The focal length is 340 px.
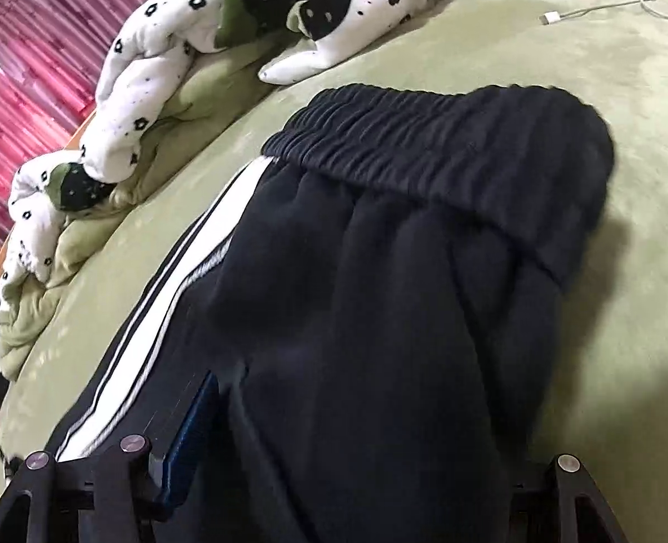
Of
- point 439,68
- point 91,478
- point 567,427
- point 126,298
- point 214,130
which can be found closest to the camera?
point 91,478

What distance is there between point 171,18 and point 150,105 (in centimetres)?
15.1

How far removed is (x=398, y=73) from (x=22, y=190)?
2.858 feet

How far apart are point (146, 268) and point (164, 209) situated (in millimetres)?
133

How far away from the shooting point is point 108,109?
44.1 cm

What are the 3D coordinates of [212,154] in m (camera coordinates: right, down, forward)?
(-0.175, -0.175, 0.463)

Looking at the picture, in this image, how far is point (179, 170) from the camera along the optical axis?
0.557 m

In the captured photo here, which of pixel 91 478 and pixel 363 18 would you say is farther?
pixel 363 18

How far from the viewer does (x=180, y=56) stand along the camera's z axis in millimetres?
444

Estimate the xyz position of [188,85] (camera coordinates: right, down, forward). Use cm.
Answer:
(-22.8, -30.9, 46.4)

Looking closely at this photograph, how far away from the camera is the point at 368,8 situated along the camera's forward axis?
334 millimetres

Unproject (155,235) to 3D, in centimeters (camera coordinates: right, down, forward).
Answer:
(-22.5, -4.8, 39.3)

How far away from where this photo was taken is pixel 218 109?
0.507 meters

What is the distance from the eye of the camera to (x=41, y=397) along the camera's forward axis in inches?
14.57

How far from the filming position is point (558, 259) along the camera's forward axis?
0.084 m

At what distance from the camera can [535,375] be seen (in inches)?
2.99

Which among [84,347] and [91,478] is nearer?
[91,478]

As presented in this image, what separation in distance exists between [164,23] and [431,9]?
0.389 m

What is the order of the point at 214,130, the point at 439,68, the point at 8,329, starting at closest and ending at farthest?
the point at 439,68, the point at 214,130, the point at 8,329

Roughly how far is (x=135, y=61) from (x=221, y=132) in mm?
207

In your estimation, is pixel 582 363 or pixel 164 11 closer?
pixel 582 363

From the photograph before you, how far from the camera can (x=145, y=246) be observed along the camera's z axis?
1.301 ft

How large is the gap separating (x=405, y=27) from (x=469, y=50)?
19.3cm
